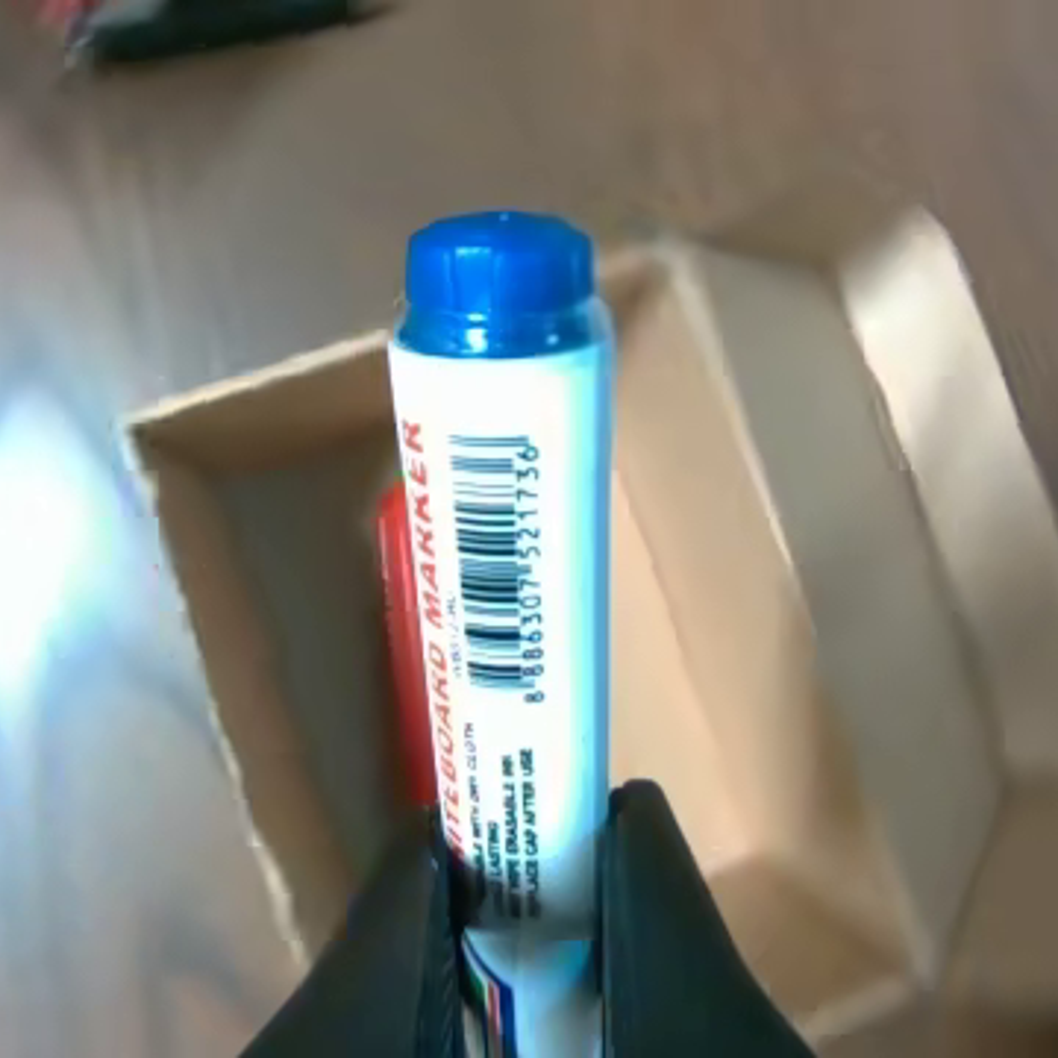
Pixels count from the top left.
what length is the blue cap @ [492, 263]
(in millimeters) Just the number. 13
